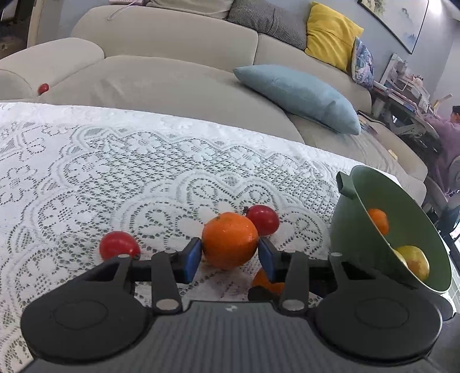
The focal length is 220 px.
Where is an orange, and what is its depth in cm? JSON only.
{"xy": [229, 237], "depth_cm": 13.9}
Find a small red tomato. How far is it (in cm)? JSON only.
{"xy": [262, 217], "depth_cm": 20.3}
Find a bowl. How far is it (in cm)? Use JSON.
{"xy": [355, 236], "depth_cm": 16.8}
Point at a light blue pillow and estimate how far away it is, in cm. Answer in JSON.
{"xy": [297, 92], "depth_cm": 59.1}
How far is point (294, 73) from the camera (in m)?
0.646
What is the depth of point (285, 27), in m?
0.920
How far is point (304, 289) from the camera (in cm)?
6.8
